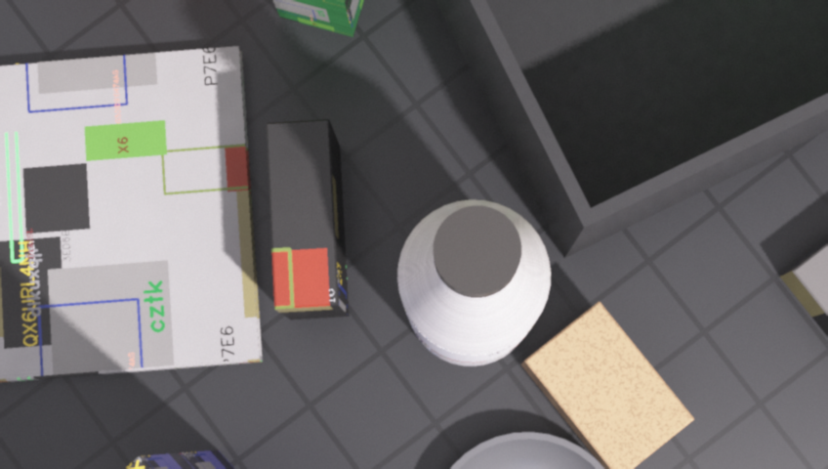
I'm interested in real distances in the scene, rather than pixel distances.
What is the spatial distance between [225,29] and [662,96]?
214mm

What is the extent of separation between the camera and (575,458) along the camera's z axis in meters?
0.760

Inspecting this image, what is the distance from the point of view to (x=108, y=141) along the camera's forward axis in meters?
0.788

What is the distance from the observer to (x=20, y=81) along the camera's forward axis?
0.792 meters

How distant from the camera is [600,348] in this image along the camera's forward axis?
29.12 inches

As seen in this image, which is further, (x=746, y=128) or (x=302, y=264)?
(x=746, y=128)

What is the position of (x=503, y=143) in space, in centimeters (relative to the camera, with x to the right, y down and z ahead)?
(4.3, -4.4, 79.5)

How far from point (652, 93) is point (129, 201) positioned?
0.835 ft

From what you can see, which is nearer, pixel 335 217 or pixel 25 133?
pixel 335 217

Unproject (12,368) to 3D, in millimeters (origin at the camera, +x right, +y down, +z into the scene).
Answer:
(-188, 63, 776)

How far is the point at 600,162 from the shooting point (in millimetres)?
790

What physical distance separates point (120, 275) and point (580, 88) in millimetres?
236

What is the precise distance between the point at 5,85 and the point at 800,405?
1.332 ft

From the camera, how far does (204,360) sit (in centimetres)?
77.4

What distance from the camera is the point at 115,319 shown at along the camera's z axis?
2.551ft

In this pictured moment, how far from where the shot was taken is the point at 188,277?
779mm
